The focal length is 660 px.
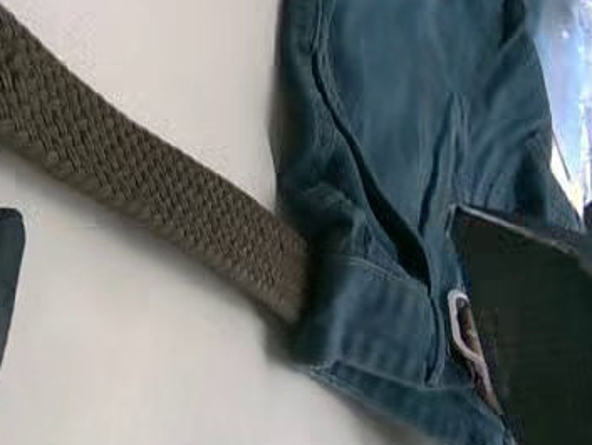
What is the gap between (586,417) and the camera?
7.7 cm

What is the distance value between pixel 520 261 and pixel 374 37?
253 mm

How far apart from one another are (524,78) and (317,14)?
323 millimetres

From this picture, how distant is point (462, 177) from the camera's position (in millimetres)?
417

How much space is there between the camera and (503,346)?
0.308ft

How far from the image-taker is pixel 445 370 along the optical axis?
35.5 centimetres

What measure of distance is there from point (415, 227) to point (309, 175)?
0.099 meters

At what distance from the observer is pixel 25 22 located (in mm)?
156

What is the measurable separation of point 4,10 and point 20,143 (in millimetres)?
29

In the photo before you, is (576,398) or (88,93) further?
(88,93)

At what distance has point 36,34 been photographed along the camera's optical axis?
0.159m

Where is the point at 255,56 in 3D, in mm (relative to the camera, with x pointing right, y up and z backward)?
(-16, 65, -257)

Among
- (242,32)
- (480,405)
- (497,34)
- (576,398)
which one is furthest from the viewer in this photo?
(497,34)

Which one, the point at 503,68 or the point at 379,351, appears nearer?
the point at 379,351

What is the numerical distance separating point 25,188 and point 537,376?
4.73 inches

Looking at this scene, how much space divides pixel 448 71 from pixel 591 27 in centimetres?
42.6

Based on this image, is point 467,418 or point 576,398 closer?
point 576,398

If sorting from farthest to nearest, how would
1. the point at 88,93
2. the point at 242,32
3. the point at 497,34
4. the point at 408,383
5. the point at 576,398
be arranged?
the point at 497,34 → the point at 408,383 → the point at 242,32 → the point at 88,93 → the point at 576,398

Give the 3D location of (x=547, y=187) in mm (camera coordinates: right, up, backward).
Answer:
(204, 30, -576)

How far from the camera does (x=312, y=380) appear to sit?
28.1 centimetres

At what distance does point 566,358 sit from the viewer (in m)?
0.080

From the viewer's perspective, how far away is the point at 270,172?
0.259 m

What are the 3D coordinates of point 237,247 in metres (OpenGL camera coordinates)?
(-0.020, -0.008, -0.218)
